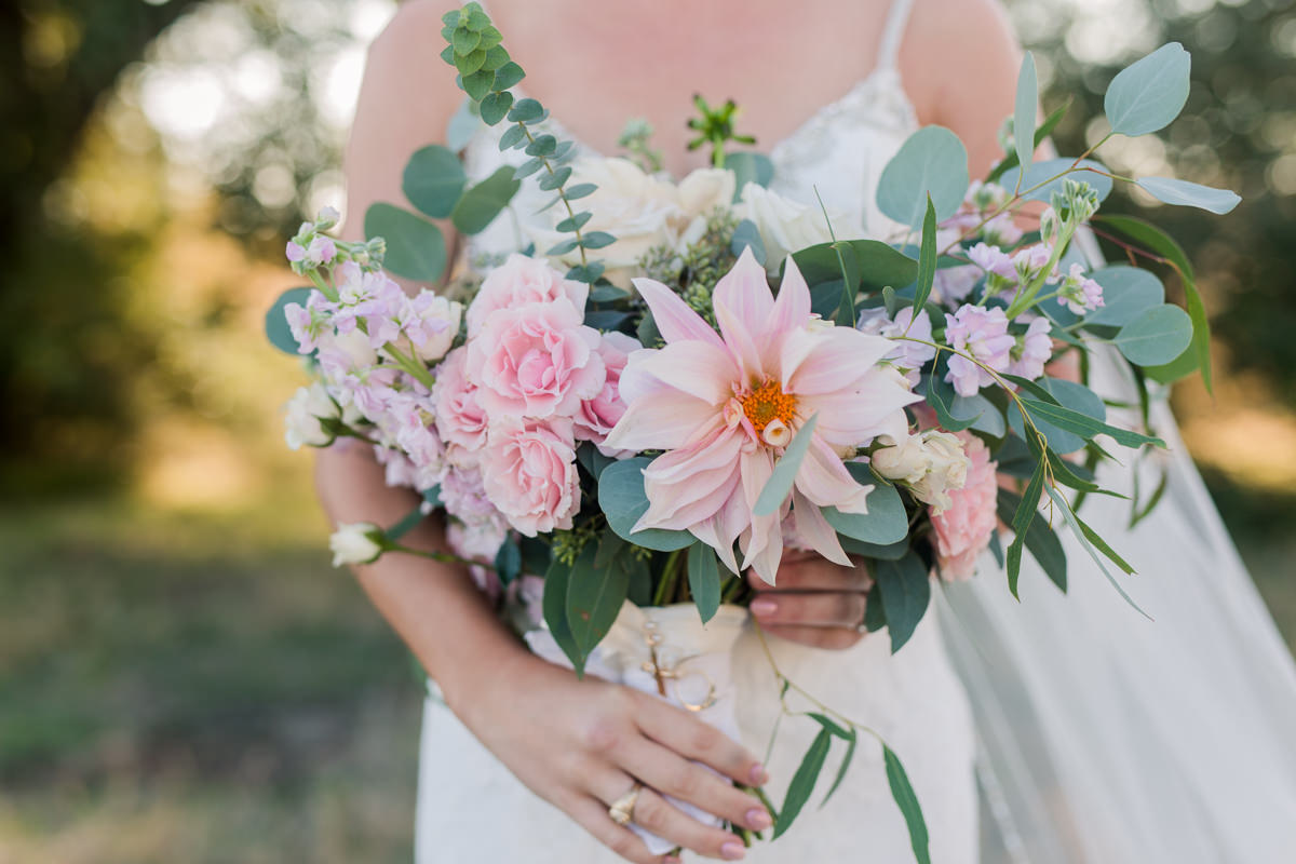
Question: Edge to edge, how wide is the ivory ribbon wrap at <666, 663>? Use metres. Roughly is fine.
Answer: 0.08 m

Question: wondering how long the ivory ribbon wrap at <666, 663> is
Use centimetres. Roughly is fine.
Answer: 14 cm

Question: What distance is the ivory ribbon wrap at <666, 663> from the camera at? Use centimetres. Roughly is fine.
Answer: 74 cm

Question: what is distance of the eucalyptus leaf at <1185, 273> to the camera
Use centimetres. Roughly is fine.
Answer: 69 cm

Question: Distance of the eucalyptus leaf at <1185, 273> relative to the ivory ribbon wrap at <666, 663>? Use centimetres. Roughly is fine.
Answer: 35 cm

